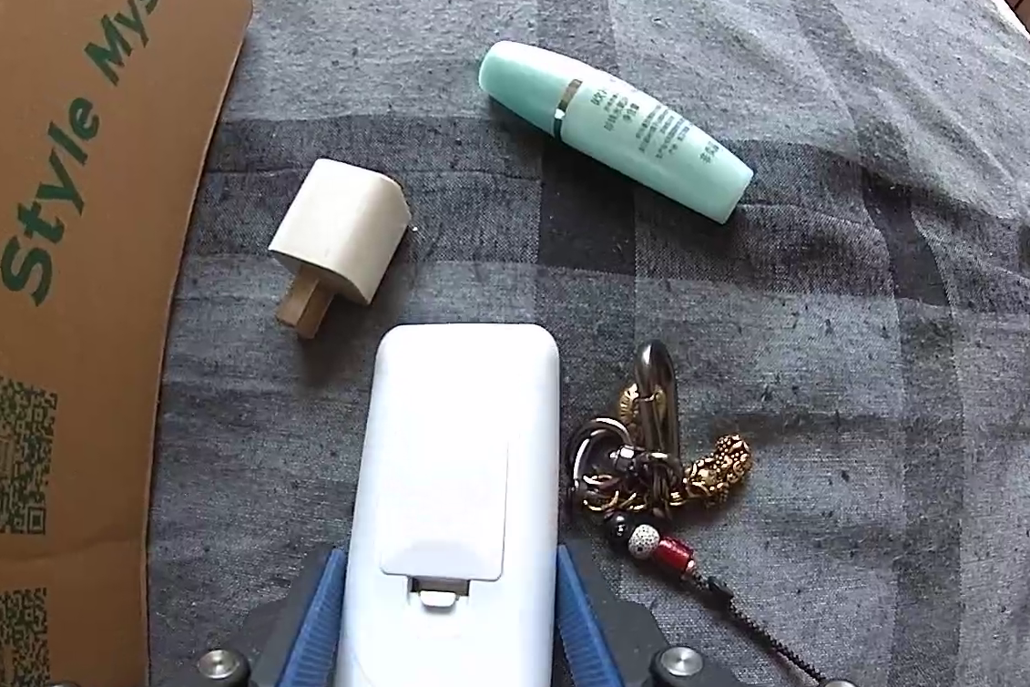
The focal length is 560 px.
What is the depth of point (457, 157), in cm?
15.6
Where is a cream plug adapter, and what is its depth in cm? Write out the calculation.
Position in the image: (343, 230)
Edge pixels: (292, 327), (372, 171)
Span in the image = sqrt((372 - 292)^2 + (327 - 171)^2) = 175 px
Physical span ≈ 4.4 cm
Depth = focal length * physical span / span in the image = 560 * 4.4 / 175 = 14.1 cm
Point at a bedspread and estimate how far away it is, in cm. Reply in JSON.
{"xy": [871, 326], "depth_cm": 13.2}
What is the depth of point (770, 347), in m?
0.135
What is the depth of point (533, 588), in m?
0.103
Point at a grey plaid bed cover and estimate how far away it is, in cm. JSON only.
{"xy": [871, 253], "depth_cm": 13.5}
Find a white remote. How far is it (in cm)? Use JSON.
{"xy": [453, 599], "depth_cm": 10.1}
